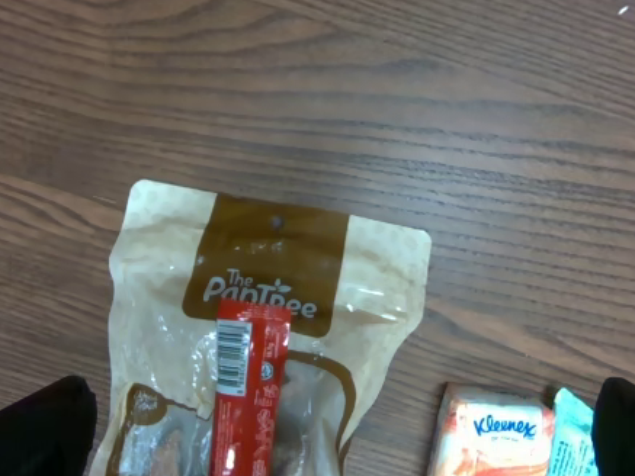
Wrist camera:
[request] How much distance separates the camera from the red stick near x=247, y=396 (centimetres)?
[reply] Close to 21.1 cm.
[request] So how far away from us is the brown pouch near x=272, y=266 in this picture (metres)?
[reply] Somewhere near 0.228 m.
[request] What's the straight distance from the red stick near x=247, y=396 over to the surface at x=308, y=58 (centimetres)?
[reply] My estimate is 16.9 cm.
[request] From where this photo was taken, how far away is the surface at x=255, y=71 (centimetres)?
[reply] It's about 24.5 cm away.
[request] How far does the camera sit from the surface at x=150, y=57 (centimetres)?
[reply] Roughly 24.6 cm.
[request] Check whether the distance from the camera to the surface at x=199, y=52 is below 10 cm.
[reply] No
